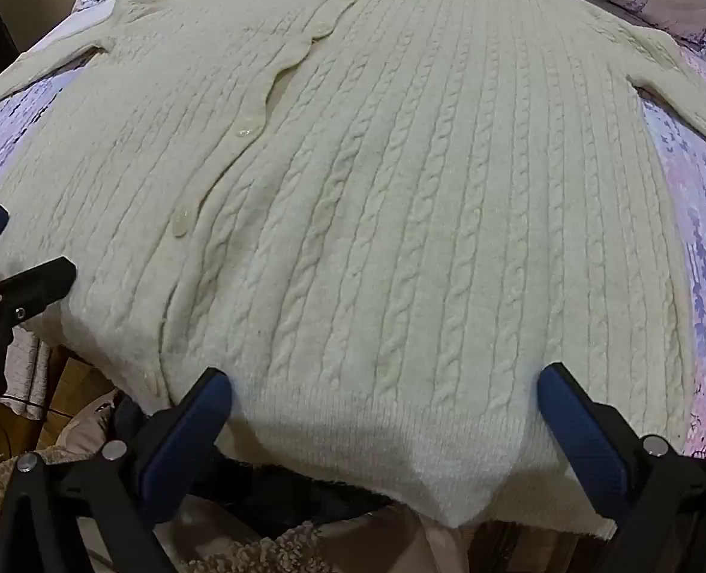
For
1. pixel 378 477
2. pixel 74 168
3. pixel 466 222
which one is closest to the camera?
pixel 378 477

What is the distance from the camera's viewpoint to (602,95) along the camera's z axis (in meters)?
0.172

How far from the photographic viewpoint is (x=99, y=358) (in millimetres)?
128

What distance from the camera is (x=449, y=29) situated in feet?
0.659

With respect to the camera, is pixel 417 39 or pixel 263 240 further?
pixel 417 39

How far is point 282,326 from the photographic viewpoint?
123mm

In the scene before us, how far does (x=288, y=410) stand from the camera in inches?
4.51

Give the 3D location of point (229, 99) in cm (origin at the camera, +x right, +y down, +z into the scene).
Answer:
(-6.9, -9.9, 17.3)

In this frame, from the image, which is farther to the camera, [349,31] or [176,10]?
[176,10]

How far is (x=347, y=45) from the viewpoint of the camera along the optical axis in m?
0.191

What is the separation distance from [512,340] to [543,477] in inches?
1.99

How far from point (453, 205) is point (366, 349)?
0.218 feet

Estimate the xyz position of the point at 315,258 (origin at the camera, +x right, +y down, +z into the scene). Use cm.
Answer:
(-1.4, -1.0, 13.2)

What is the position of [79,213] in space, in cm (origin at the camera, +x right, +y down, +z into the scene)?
(-14.1, -3.4, 14.8)

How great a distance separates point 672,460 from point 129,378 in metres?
0.176

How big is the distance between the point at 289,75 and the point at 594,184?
17.0 centimetres

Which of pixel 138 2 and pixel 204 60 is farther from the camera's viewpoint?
pixel 138 2

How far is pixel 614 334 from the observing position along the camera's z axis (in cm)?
11.6

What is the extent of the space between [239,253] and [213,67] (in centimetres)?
14.6

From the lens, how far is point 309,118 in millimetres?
161

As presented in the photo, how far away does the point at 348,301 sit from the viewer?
12.7cm

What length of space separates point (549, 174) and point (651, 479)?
0.450ft

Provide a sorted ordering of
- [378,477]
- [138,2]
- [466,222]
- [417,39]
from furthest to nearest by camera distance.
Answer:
[138,2], [417,39], [466,222], [378,477]
